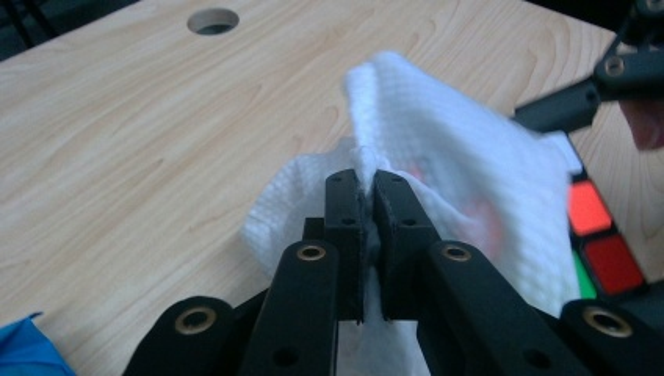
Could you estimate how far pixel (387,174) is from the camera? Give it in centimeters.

9.9 centimeters

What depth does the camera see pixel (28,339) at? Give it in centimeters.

14.6 centimeters

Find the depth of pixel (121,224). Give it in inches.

8.0 inches

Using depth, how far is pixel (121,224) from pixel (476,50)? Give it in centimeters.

32.5 centimeters

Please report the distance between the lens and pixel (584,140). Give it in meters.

0.257 meters

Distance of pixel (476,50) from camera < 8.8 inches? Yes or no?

no

